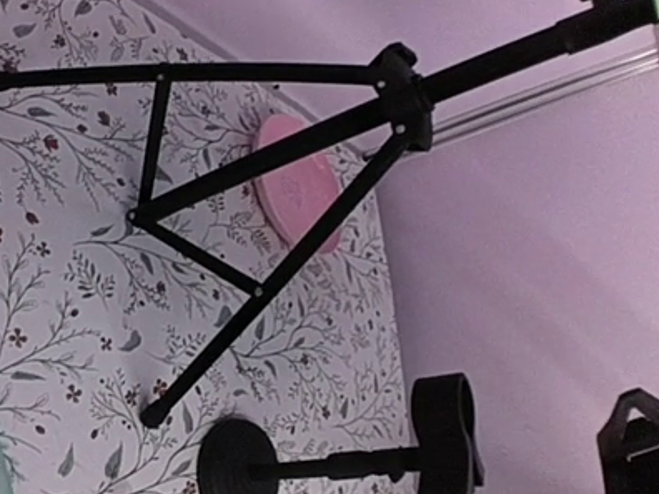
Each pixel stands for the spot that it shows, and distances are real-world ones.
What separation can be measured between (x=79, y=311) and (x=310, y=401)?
0.337 metres

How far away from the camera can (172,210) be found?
461 millimetres

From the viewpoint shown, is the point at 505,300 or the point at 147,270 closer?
the point at 147,270

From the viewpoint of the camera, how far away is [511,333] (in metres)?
0.901

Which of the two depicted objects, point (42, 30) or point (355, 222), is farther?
point (355, 222)

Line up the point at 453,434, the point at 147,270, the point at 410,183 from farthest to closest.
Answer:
the point at 410,183 > the point at 147,270 > the point at 453,434

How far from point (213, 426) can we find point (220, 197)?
25.2 centimetres

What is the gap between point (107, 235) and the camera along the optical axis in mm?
461

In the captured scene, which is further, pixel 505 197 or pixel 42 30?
pixel 505 197

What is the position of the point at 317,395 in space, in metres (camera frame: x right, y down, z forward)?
(-0.013, 0.182, 0.685)

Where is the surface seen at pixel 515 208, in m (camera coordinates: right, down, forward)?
(0.321, -0.065, 0.947)

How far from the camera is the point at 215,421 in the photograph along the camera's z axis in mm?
517

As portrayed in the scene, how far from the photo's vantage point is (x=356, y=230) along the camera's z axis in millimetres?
917

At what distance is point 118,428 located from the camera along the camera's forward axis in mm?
416

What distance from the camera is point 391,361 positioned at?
903mm

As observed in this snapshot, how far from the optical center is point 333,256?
2.690 ft

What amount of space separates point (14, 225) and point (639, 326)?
2.777ft

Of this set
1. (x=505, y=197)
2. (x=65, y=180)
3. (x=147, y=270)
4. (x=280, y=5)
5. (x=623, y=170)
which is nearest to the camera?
(x=65, y=180)

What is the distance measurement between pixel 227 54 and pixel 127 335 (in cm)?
43.6

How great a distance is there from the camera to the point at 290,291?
69.3 centimetres

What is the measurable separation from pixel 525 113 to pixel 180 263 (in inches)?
27.90

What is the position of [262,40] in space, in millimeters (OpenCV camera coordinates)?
(-86, -281, 736)

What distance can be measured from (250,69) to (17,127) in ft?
0.672
